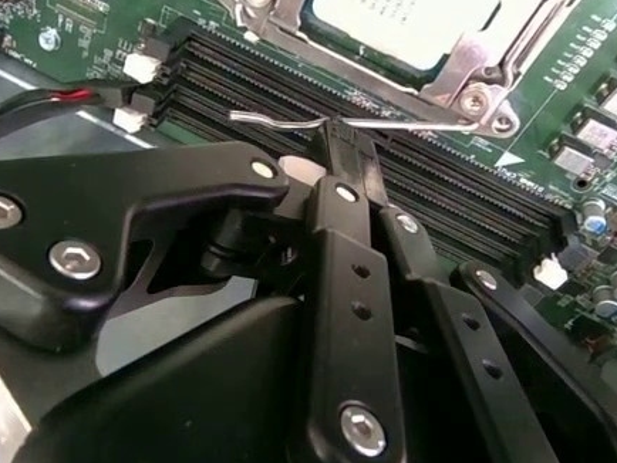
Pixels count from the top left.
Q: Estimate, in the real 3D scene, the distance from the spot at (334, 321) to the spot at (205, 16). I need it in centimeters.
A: 12.5 centimeters.
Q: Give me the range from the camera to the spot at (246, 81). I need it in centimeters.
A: 17.8 centimeters.
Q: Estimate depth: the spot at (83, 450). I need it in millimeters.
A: 57 millimeters.
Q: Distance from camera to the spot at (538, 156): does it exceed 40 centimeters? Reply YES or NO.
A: NO.
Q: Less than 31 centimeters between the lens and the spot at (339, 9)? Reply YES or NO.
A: YES.
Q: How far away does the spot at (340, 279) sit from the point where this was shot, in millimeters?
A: 91 millimeters.
